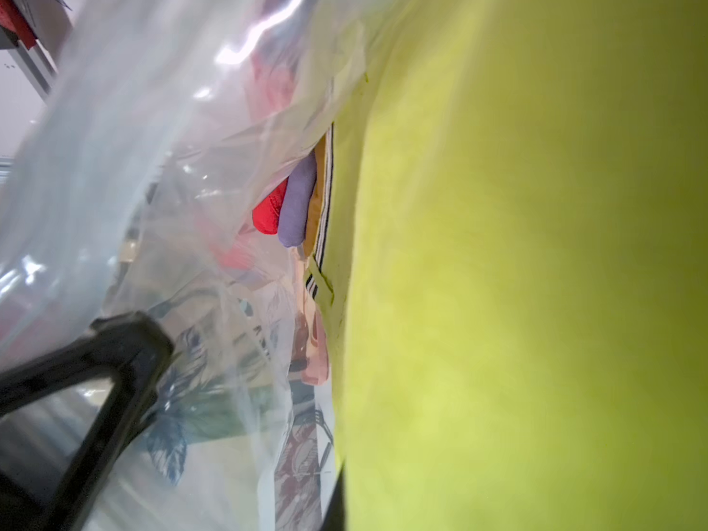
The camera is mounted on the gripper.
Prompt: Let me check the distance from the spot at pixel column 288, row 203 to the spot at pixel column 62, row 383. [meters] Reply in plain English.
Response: Around 0.327m, point to point.

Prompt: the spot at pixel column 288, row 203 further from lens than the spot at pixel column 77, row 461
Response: Yes.

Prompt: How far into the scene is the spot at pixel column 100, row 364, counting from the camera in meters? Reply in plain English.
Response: Depth: 0.107m.

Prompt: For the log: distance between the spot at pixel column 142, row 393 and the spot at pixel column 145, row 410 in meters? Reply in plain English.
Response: 0.008m or so.

